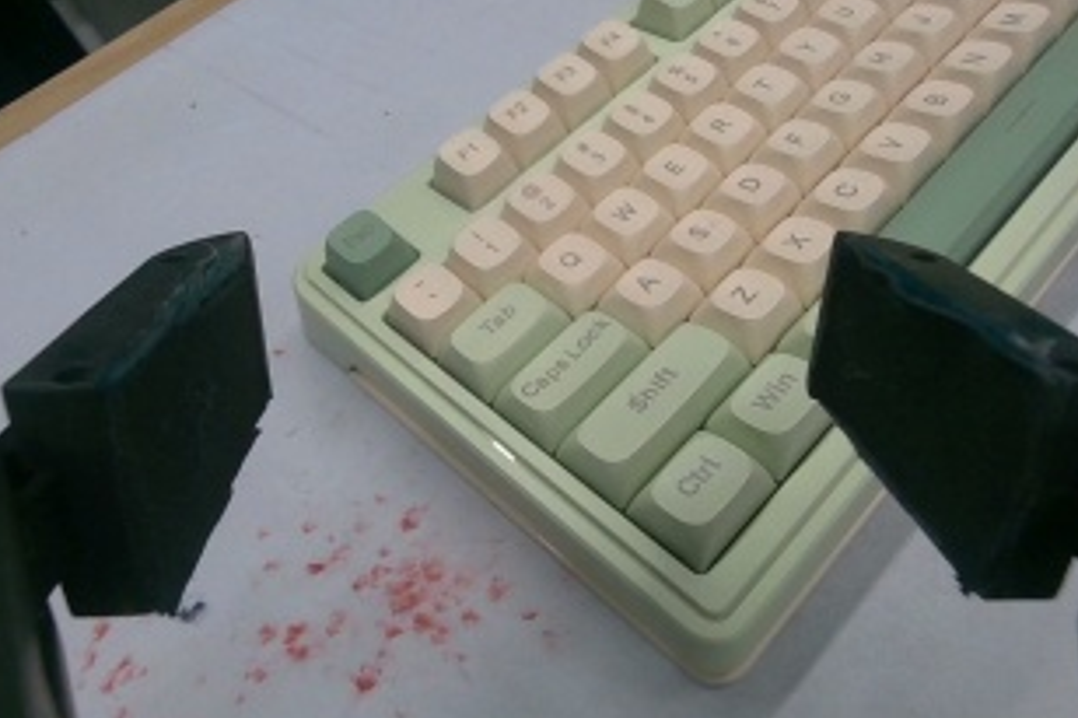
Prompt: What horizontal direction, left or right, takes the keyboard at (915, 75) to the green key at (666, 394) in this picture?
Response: left

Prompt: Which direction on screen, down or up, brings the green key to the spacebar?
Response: up

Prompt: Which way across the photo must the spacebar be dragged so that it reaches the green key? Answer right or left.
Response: left

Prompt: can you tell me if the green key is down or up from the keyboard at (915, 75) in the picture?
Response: down

